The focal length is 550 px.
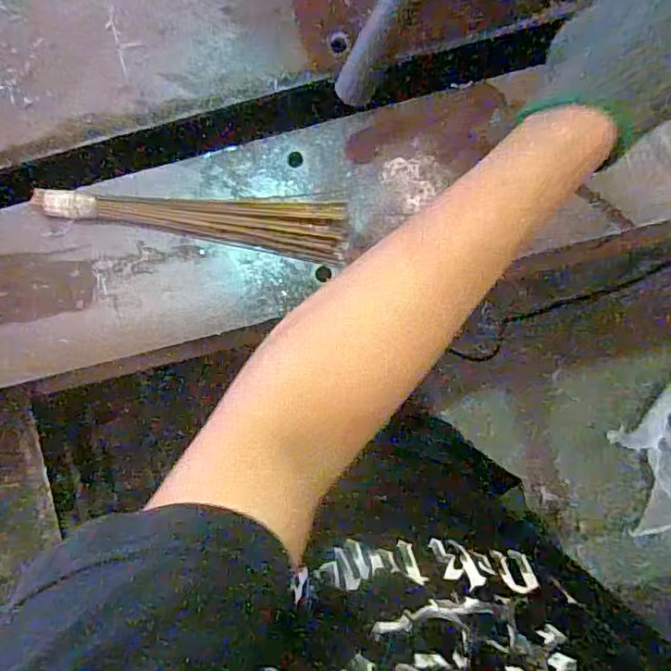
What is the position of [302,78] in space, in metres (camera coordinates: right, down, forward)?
(-0.030, -0.218, 0.467)

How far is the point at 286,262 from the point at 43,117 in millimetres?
245

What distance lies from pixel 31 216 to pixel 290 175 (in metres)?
0.220

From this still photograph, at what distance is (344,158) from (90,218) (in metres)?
0.218

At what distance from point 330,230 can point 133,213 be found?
0.165m

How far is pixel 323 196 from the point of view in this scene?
0.465m

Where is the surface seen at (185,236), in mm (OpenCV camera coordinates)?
(-128, -84, 458)

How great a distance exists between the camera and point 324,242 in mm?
460

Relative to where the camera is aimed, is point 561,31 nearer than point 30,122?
Yes

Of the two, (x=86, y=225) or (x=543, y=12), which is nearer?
(x=543, y=12)

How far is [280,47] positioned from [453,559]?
1.363 ft

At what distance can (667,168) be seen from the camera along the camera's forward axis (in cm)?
47.4

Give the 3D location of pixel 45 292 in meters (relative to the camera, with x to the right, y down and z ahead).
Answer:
(-0.247, -0.036, 0.452)

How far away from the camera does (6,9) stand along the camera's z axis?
452 millimetres

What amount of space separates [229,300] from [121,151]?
156mm

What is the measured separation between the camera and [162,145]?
0.458 meters

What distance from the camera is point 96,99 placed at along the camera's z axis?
0.460 meters

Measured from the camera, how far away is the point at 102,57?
1.506 ft

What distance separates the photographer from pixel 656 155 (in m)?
0.475

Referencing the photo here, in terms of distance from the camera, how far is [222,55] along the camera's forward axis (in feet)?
1.526

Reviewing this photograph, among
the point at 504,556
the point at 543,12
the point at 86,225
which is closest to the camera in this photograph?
the point at 504,556

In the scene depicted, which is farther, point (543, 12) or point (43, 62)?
point (43, 62)

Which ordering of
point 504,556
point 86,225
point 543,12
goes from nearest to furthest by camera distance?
point 504,556
point 543,12
point 86,225
